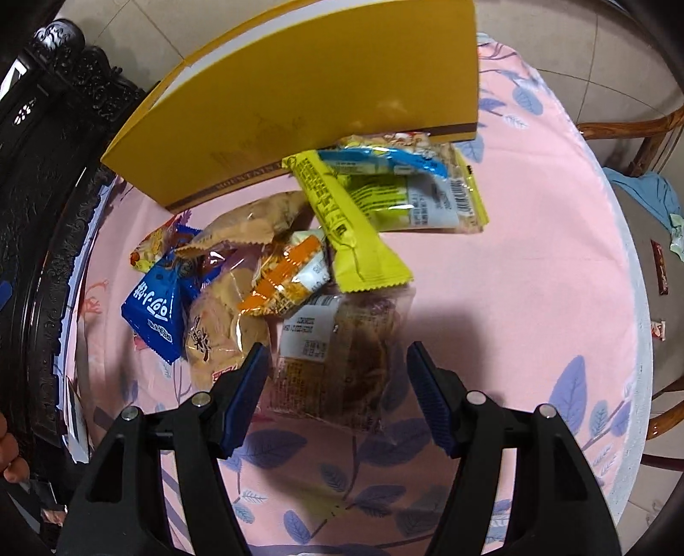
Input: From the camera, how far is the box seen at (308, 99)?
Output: Approximately 0.140 metres
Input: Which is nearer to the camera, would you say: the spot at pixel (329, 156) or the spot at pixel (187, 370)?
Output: The spot at pixel (329, 156)
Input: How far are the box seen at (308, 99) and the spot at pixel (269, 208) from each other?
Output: Approximately 0.079 metres
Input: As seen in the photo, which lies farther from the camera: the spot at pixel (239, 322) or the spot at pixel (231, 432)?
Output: The spot at pixel (239, 322)
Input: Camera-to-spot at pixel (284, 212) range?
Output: Approximately 0.146 metres
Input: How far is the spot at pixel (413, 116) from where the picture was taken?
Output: Approximately 0.152 metres
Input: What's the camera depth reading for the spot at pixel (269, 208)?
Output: Approximately 0.141 metres
